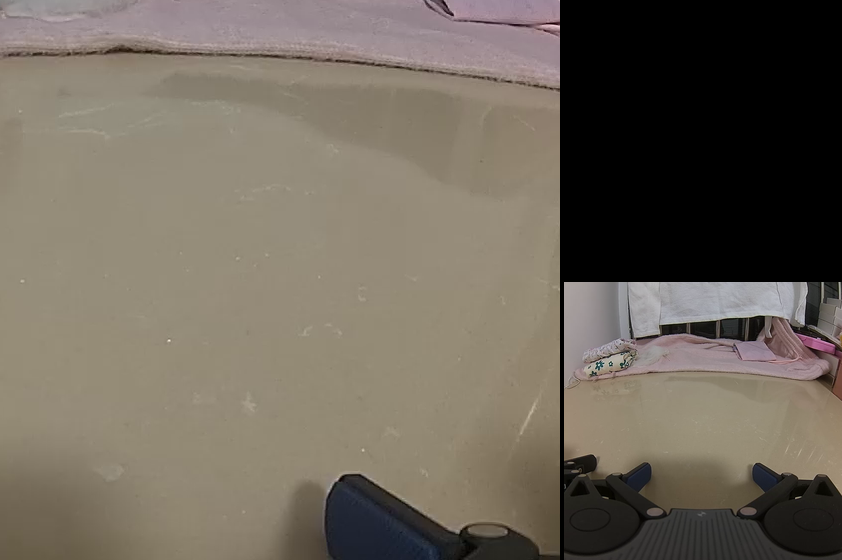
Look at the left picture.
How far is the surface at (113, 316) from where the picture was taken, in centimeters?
21.2
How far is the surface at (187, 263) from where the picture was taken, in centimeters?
24.1
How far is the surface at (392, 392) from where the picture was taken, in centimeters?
20.6
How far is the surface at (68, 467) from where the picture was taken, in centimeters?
16.4
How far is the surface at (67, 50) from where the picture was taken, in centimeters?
39.3
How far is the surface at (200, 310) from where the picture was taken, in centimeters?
22.1
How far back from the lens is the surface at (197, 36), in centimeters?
42.0
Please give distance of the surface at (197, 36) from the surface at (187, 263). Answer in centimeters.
22.6
